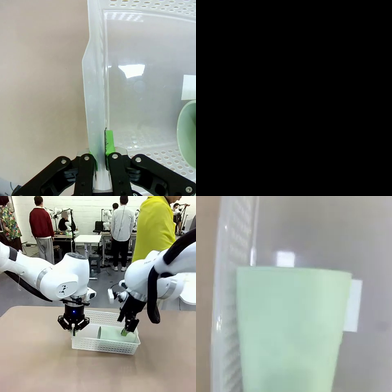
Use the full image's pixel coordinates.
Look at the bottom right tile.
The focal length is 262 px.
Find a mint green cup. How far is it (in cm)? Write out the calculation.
Location: (290, 372)
Opposite edges: (240, 366), (336, 366)
Apparent span = 336 - 240 = 96 px
Actual span ≈ 6.7 cm
Distance from the camera = focal length * actual span / apparent span = 262 * 6.7 / 96 = 18.3 cm
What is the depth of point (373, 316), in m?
0.264
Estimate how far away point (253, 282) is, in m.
0.156
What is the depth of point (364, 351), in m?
0.265
